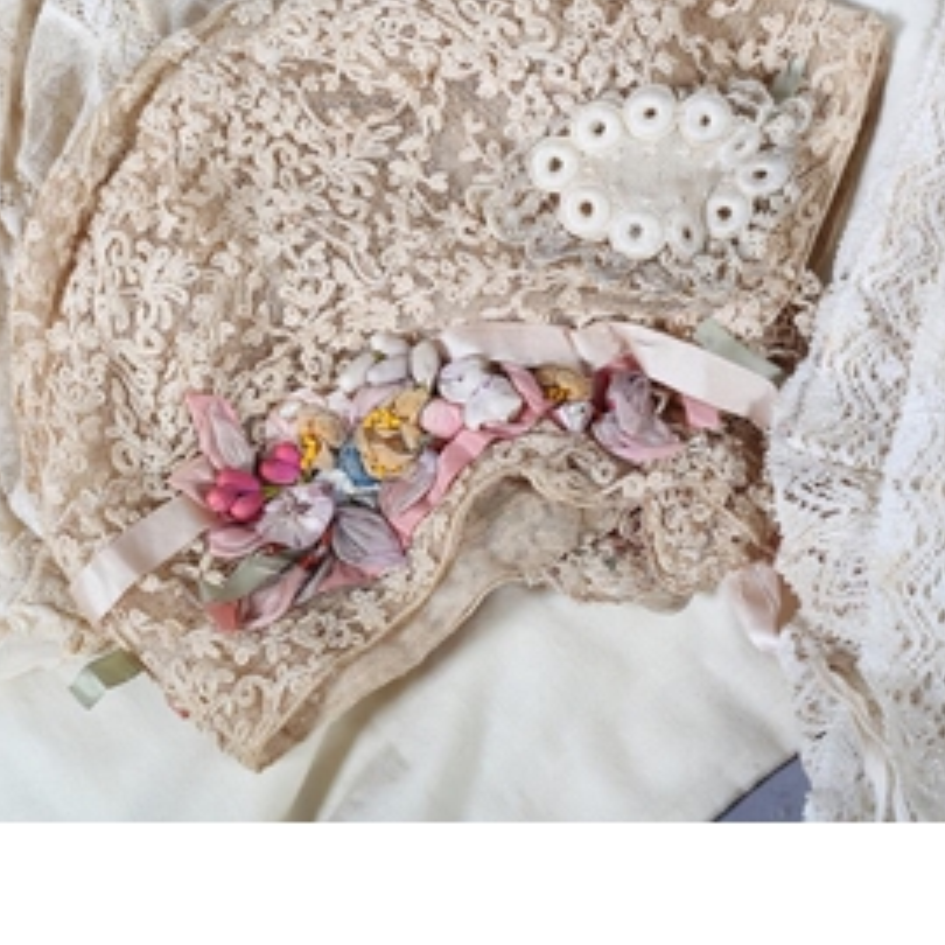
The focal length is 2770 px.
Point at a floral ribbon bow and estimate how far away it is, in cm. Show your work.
Location: (407, 449)
Opposite edges: (71, 582), (729, 344)
Size in pixels = √((729 − 71)² + (582 − 344)²) = 700 px
Actual size ≈ 18.8 cm
Depth = focal length × actual size / size in pixels = 2770 × 18.8 / 700 = 74.4 cm
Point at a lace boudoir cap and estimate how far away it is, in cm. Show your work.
Location: (425, 302)
Opposite edges: (68, 575), (824, 1)
Size in pixels = √((824 − 68)² + (575 − 1)²) = 949 px
Actual size ≈ 25.1 cm
Depth = focal length × actual size / size in pixels = 2770 × 25.1 / 949 = 73.3 cm
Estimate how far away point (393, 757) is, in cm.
78.1
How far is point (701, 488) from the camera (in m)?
0.73
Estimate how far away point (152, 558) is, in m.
0.73
